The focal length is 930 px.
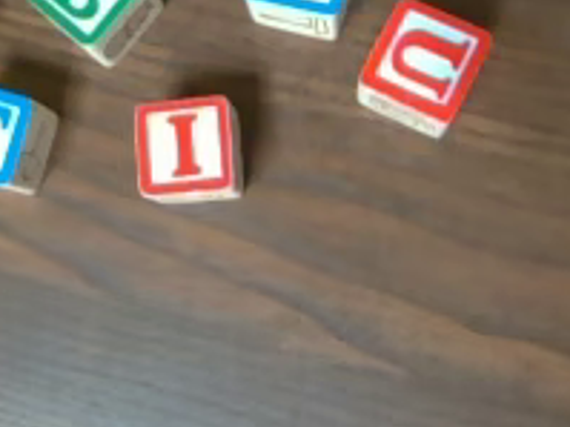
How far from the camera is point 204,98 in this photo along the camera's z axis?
0.950 ft

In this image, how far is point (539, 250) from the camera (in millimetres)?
310

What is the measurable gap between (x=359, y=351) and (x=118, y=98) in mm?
119

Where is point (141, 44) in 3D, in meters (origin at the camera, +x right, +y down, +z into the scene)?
(-0.051, -0.059, 0.323)

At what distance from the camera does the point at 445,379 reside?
30.9 cm

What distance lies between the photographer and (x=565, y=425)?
0.306 meters

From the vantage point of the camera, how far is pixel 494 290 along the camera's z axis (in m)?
0.310

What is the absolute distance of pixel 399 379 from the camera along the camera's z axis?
310 mm

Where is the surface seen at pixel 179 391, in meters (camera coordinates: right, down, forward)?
(-0.037, 0.061, 0.314)

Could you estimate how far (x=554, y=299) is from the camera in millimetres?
309

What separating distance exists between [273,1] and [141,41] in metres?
0.056

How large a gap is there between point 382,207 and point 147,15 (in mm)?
102

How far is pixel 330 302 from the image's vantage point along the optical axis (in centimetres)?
31.3

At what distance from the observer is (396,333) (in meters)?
0.311

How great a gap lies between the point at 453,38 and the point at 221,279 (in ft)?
0.349

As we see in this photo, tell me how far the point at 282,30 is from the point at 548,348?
0.442ft

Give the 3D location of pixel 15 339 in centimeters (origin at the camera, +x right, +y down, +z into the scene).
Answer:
(-9.6, 4.5, 31.9)
